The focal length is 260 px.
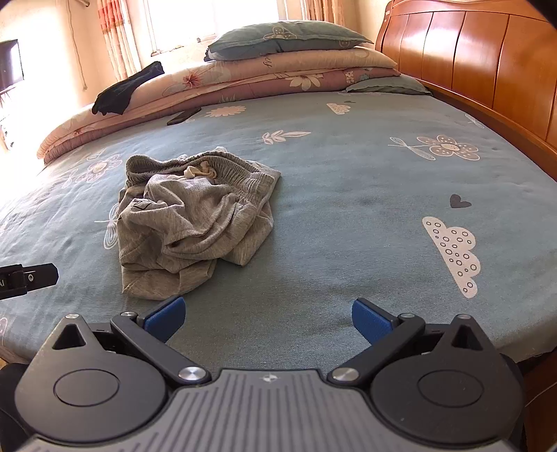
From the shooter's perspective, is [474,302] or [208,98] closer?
[474,302]

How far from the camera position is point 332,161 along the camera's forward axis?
1.433ft

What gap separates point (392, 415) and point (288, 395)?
24mm

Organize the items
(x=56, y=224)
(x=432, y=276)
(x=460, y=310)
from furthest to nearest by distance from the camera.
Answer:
(x=56, y=224) > (x=432, y=276) > (x=460, y=310)

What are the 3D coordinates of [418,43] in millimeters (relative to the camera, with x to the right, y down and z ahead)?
(708, -940, 822)

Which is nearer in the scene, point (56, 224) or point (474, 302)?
point (474, 302)

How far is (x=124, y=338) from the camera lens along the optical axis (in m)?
0.071

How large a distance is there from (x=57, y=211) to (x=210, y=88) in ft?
2.504

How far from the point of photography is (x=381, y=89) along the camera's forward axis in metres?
0.887

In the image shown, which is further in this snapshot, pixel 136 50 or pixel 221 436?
pixel 136 50

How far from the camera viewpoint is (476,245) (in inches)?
9.96

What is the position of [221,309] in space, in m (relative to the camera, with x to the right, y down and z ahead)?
(-0.048, 0.069, 0.244)

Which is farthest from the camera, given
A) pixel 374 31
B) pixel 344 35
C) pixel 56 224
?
pixel 374 31

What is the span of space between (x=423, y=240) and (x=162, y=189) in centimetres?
31.0

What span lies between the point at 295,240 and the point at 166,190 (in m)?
0.158

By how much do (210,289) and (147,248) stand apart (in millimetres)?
84

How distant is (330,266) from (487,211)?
276 millimetres

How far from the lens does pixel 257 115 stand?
0.729m

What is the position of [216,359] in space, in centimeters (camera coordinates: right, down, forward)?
(-4.8, 10.6, 20.8)

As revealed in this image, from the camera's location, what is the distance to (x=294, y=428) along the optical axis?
4.1 cm

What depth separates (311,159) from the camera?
1.485ft

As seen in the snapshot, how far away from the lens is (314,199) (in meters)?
0.358

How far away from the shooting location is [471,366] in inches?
1.90
